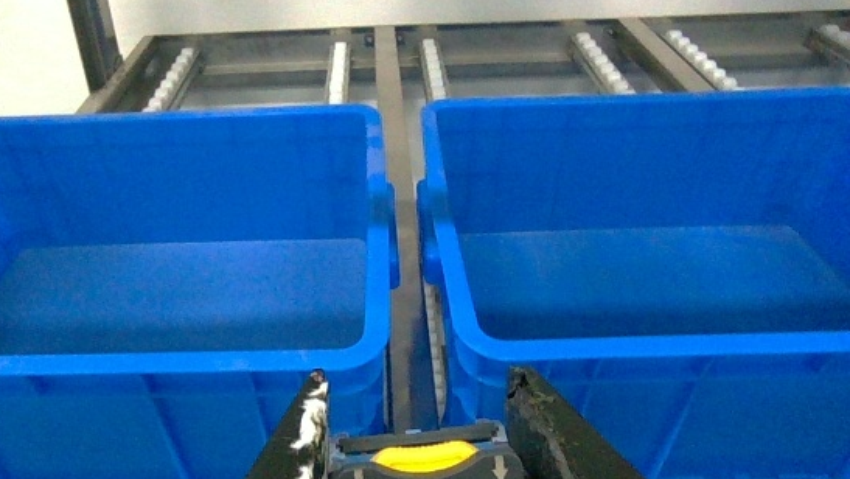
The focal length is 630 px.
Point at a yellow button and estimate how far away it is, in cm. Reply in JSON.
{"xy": [434, 458], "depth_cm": 8.8}
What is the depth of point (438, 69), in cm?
107.2
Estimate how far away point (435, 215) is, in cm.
46.6
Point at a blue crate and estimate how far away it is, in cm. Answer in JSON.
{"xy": [101, 299], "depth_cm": 62.1}
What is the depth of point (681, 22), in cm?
119.5
